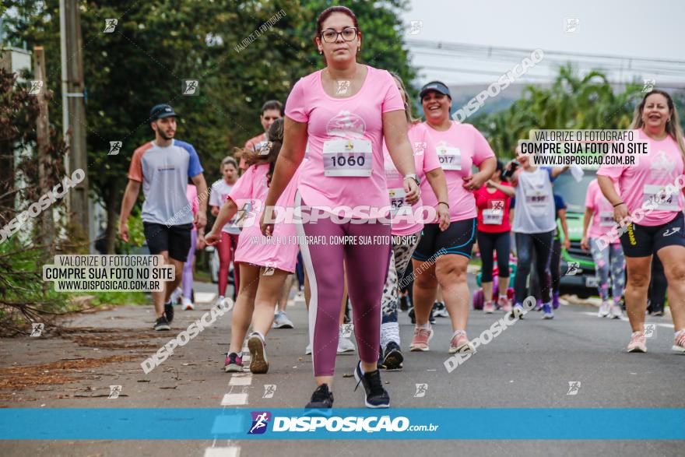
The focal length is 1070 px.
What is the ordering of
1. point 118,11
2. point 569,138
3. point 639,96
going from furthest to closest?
point 639,96 > point 118,11 > point 569,138

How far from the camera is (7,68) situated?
10.8 meters

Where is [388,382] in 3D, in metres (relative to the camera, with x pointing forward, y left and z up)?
(6.83, -0.29, -0.99)

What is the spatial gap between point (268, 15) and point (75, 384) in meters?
20.2

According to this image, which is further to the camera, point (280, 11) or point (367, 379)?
point (280, 11)

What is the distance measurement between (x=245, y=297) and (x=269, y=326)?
415 millimetres

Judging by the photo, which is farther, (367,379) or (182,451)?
(367,379)

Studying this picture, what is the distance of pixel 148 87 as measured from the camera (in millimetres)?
23641

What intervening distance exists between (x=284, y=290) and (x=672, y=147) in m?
4.68

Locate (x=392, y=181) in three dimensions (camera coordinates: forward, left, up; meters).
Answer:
(8.03, -0.38, 0.36)

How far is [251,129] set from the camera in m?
31.9

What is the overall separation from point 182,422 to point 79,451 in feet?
2.56

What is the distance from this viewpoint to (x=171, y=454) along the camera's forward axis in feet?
15.3

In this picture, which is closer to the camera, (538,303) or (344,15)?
(344,15)

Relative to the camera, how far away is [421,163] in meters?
7.93

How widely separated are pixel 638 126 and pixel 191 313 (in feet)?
24.0

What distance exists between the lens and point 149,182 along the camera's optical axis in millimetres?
10734

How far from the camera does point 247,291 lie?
7.80 metres

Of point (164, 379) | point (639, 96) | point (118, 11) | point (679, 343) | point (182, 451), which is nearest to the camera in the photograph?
point (182, 451)

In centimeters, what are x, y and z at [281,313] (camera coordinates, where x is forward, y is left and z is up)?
(1161, 66, -92)

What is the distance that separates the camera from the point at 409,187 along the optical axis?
5.50 m

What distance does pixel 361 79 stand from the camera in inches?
224

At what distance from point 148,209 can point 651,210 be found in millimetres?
4907
